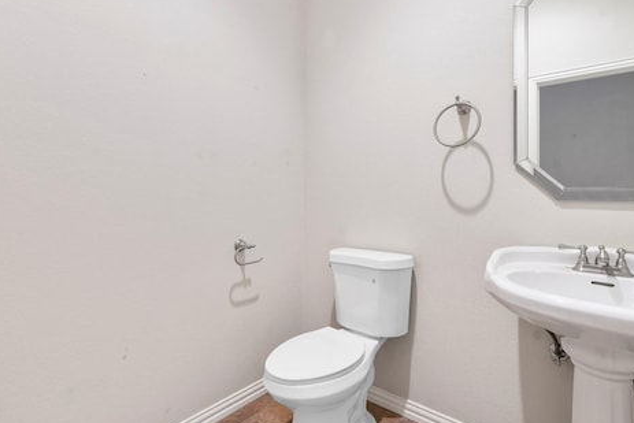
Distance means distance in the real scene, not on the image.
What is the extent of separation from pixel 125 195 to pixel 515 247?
4.68ft

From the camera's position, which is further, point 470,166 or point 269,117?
point 269,117

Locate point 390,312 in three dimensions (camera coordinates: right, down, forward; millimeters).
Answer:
(320, 432, 1489)

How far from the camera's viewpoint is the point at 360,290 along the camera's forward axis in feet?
5.05

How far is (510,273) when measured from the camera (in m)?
1.07

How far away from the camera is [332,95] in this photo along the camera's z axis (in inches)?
70.4

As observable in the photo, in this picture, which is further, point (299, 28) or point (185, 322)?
point (299, 28)

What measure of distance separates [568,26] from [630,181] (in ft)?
1.85

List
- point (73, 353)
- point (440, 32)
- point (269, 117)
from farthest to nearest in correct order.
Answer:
point (269, 117) → point (440, 32) → point (73, 353)

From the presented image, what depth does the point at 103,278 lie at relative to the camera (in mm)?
1237

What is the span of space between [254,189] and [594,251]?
1371 millimetres

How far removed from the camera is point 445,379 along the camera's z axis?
149 centimetres

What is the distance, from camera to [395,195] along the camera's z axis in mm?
1581

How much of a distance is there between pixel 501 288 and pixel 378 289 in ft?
2.13

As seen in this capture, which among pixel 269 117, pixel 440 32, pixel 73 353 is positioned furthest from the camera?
pixel 269 117

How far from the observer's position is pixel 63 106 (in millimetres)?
1117

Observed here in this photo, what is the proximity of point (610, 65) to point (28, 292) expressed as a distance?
1998 millimetres

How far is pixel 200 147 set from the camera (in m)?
1.48

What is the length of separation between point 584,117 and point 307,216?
131 centimetres

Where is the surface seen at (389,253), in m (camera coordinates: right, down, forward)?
(0.34, 0.19, 1.57)

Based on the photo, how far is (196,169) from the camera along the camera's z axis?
1.47 m

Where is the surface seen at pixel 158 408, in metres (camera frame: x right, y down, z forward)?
(-0.63, 0.78, 1.41)

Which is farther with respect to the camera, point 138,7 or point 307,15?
point 307,15
